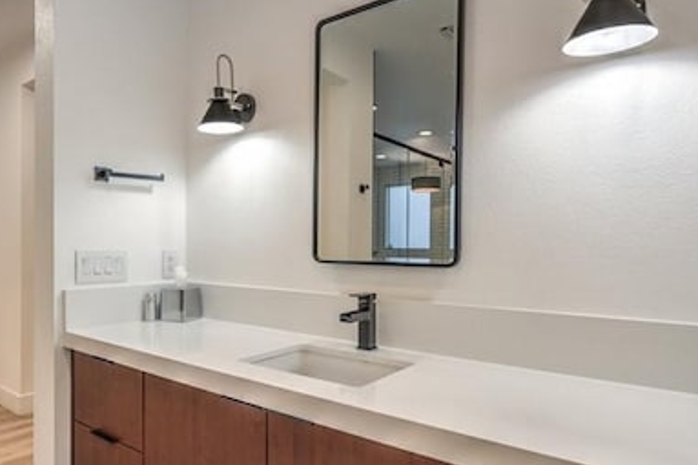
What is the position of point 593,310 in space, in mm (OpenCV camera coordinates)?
(599, 201, 1290)

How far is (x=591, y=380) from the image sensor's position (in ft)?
4.08

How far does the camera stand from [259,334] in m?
1.71

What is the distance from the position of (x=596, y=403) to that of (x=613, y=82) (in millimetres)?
765

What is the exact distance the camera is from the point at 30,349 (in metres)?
3.07

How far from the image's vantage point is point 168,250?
6.73ft

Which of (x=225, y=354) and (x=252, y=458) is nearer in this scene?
(x=252, y=458)

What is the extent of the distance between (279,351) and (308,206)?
554 millimetres

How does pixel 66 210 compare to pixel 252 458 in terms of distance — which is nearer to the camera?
pixel 252 458

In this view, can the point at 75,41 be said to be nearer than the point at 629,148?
No

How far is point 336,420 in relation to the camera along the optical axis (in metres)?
0.98

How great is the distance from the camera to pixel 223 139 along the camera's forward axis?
2042mm

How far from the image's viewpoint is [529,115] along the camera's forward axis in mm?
1398

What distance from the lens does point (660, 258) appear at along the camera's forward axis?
123 cm

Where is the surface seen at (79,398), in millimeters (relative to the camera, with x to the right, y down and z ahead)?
(-971, 596, 1610)

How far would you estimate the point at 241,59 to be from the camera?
2.00m

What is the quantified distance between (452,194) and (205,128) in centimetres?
95

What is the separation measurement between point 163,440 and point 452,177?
114cm

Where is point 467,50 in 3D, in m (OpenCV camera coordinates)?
(0.33, -0.53, 1.50)

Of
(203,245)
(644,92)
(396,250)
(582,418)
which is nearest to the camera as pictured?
(582,418)

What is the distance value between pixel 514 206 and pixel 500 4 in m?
0.57

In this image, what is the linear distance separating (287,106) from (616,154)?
110cm

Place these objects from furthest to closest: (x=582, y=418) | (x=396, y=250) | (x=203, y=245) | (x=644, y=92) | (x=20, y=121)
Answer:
(x=20, y=121) > (x=203, y=245) > (x=396, y=250) > (x=644, y=92) > (x=582, y=418)
